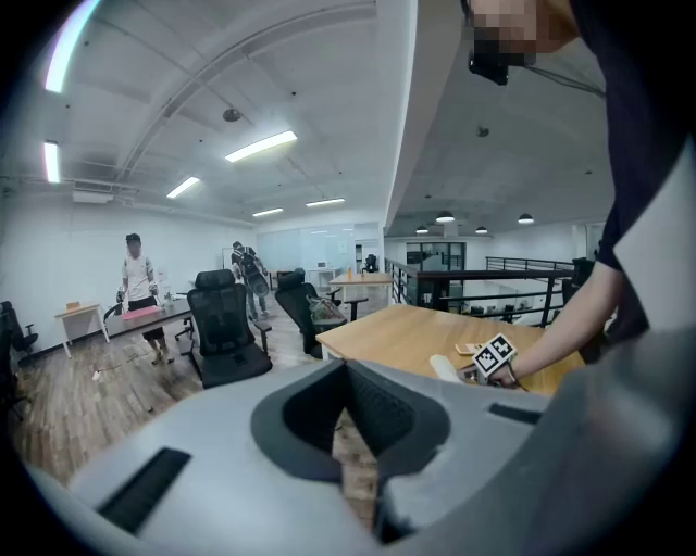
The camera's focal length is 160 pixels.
**Question:** Between point x=274, y=167 and point x=459, y=158, which is further from where the shot was taken?
**Answer:** Point x=274, y=167

**Question:** How far does the camera sit from point x=355, y=148? Round it. Spell it out.
**Answer:** Three hundred sixteen centimetres

**Question:** Roughly how much farther back than point x=455, y=366 is point x=204, y=225? Round it. Spell it out.
**Answer:** Three hundred fifty-eight centimetres

**Question:** Estimate the distance that separates point x=455, y=366 and point x=274, y=167. Round it. Spell it out.
**Answer:** Four hundred ninety-six centimetres

**Question:** From this vantage point, how far off is point x=283, y=146? Round it. Spell it out.
**Answer:** Two hundred seventy-nine centimetres

**Question:** How much is the distance from point x=307, y=295 to point x=204, y=225? Round it. Spell it out.
**Answer:** Five hundred eleven centimetres

**Question:** please estimate depth for point x=307, y=295
Round it. Spell it out.
**Answer:** One hundred fifty-eight centimetres

